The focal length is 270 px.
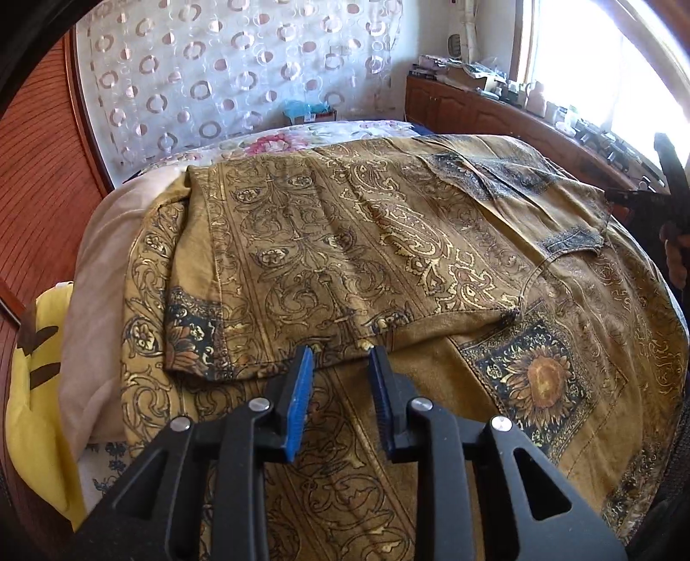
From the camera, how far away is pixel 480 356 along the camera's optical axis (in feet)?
0.40

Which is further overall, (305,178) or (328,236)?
(305,178)

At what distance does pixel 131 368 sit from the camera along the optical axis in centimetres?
8.6

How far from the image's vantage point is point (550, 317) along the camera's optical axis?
13.7 cm

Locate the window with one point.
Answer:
[604, 64]

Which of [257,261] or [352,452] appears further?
[257,261]

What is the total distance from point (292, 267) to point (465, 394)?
4.72 inches

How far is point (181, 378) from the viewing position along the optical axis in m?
0.11

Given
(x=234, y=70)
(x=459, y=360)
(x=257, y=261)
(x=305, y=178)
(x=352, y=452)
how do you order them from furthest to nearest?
1. (x=234, y=70)
2. (x=305, y=178)
3. (x=257, y=261)
4. (x=459, y=360)
5. (x=352, y=452)

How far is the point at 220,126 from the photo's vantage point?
1.47 meters

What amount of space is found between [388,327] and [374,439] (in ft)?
0.19

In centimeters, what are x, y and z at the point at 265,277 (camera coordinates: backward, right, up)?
(-15.5, -4.6, 0.5)

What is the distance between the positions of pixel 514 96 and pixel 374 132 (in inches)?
44.03

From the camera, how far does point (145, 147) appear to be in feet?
4.25

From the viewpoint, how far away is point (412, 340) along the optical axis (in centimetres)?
13.0

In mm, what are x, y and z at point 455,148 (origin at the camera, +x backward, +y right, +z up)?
(-278, 142, 173)

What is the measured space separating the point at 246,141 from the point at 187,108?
85.7 cm

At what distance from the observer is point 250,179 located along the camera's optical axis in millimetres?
210
